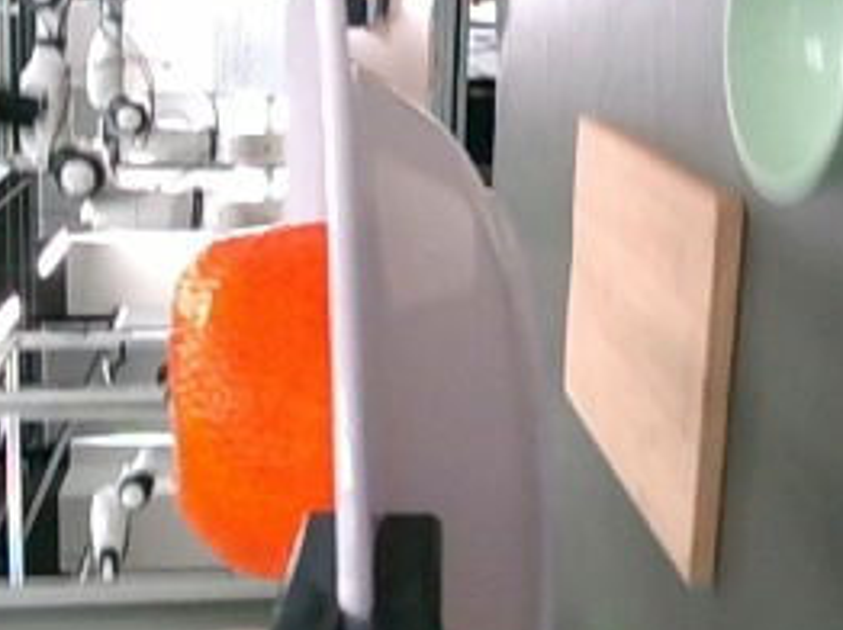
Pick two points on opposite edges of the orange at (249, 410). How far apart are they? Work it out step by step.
True size ≈ 6.0 cm
Endpoints: (243, 231), (255, 572)
Size in pixels = sqrt((255 - 243)^2 + (572 - 231)^2) = 341 px
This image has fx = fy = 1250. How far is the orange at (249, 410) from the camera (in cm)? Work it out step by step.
Depth = focal length * true size / size in pixels = 1250 * 6.0 / 341 = 22.0 cm
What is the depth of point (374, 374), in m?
0.171
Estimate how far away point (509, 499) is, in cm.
17.9
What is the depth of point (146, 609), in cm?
147.2
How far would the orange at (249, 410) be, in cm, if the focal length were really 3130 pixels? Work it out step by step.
Depth = focal length * true size / size in pixels = 3130 * 6.0 / 341 = 55.1 cm
